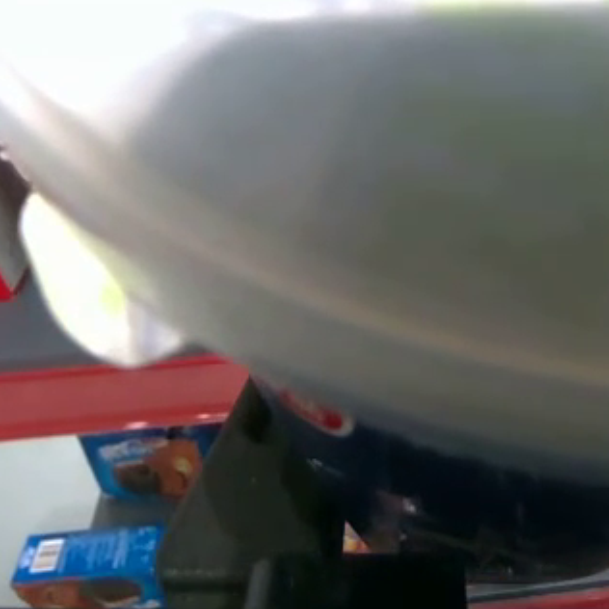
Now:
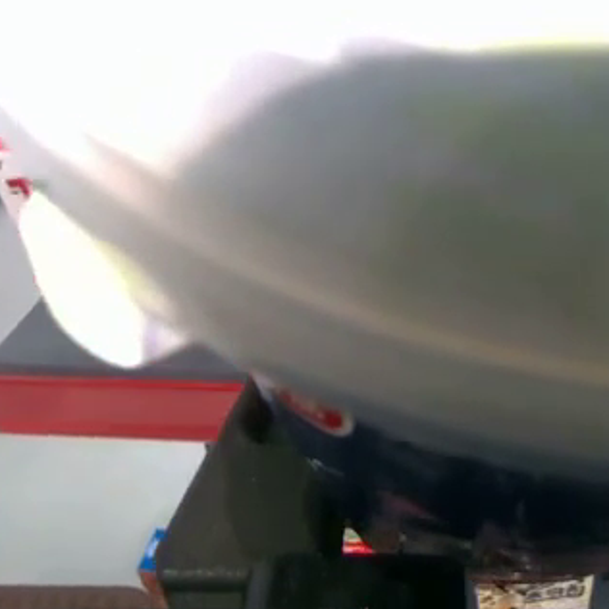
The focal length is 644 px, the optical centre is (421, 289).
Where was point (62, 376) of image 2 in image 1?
out of view
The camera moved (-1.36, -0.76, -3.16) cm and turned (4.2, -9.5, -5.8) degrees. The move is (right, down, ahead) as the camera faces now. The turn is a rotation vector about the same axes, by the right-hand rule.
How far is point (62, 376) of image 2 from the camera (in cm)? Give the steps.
Match in image 1: out of view, so can't triangulate
Depth by eye ≈ 40.1 cm
